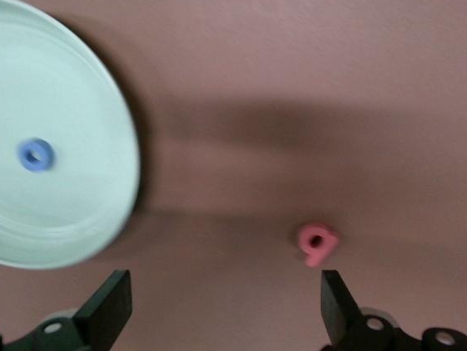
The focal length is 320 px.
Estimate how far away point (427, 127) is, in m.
0.218
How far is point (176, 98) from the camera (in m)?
0.230
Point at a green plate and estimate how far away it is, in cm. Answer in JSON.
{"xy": [87, 117], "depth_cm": 23.4}
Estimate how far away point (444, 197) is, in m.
0.231
